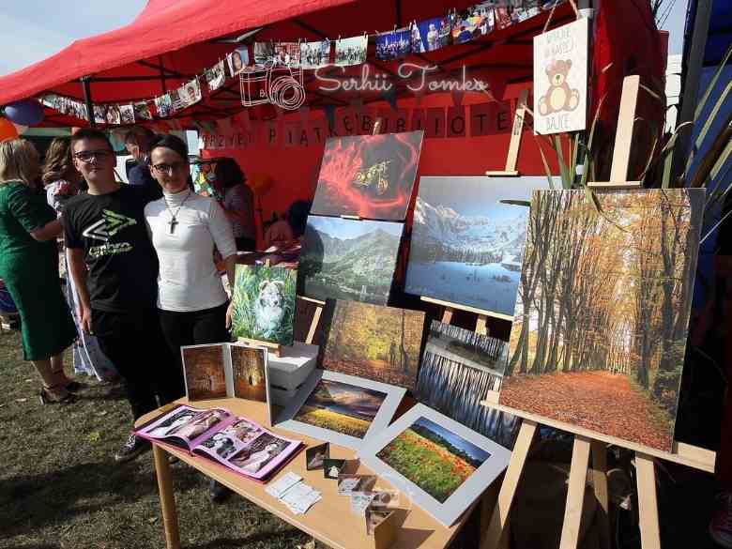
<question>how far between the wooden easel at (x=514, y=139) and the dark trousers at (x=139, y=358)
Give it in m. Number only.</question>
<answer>1.83</answer>
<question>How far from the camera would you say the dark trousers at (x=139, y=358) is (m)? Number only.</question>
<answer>2.24</answer>
